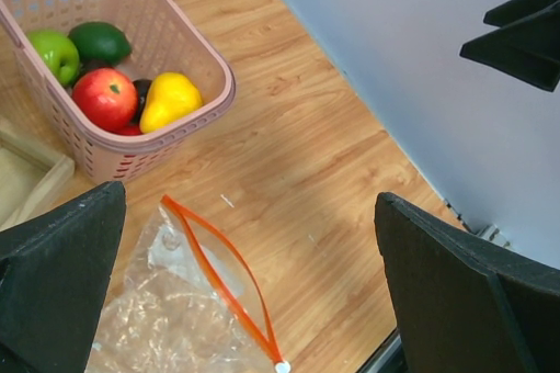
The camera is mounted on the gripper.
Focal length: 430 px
The forward distance from the fingertips along the gripper's pointing direction to the red apple is 28.5 centimeters.
Compared with the fingertips, the red apple sits off to the side by 17.9 centimeters to the left.
